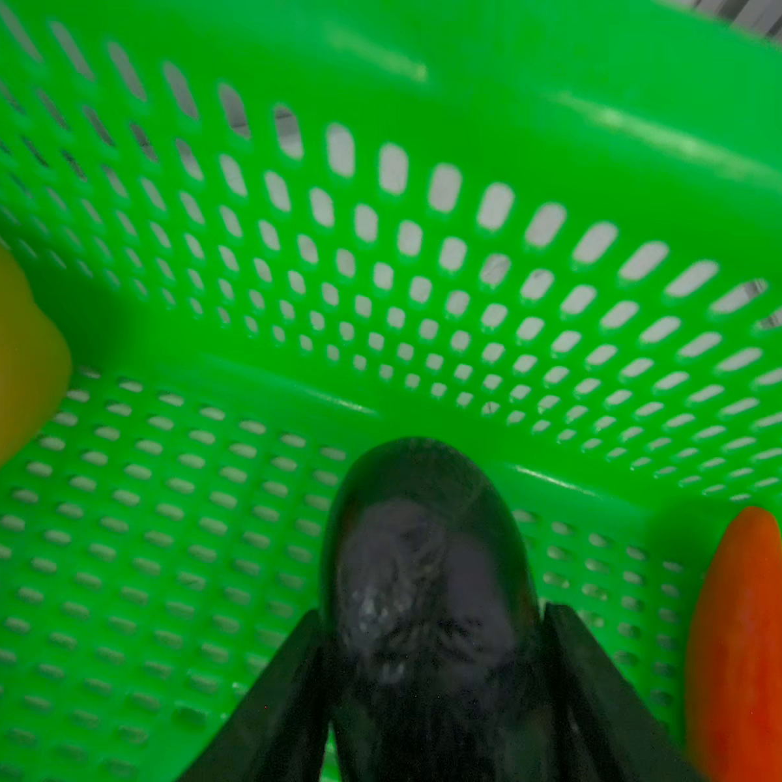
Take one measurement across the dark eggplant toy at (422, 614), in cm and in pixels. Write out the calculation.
True size ≈ 3.8 cm
Edge pixels: (322, 623), (537, 605)
Apparent size = √((537 − 322)² + (623 − 605)²) = 216 px
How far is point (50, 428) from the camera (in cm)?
12.0
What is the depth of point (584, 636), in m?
0.080
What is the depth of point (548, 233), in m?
0.078
